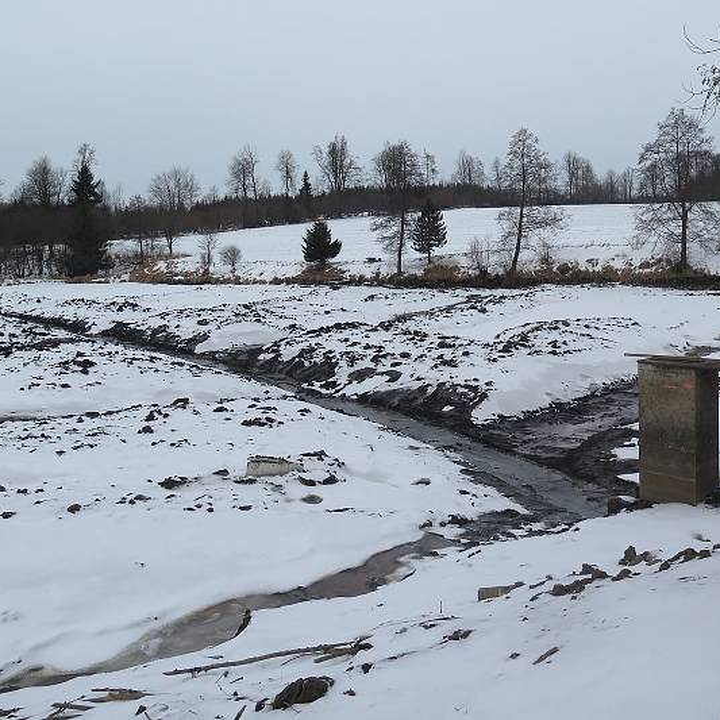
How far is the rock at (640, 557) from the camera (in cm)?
586.3
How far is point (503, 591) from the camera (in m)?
5.60
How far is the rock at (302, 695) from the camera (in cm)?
386.3
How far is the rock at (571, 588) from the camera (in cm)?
502.0
